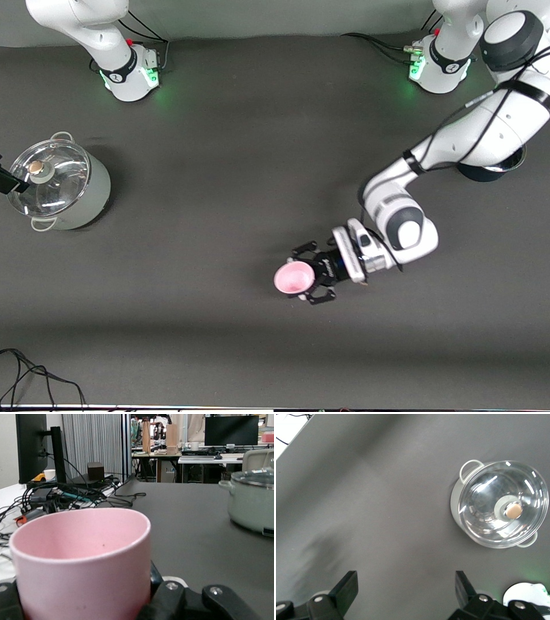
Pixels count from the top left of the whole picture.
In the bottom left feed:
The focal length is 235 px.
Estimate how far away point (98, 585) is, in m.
0.09
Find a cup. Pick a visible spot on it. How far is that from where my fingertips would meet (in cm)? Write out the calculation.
Where the fingertips would meet: pixel (94, 573), depth ≈ 16.4 cm
Cup: pixel (79, 570), depth ≈ 8.4 cm
Forward = object depth - fingertip depth = 8.4 - 16.4 = -8.0 cm
Right of the fingertips ≈ 0.0 cm
Down from the fingertips ≈ -3.1 cm
Straight-line distance = √(forward² + right² + down²) = √((-8.0)² + 0.0² + (-3.1)²) = 8.6 cm
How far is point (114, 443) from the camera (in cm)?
256.8
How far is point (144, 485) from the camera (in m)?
1.29
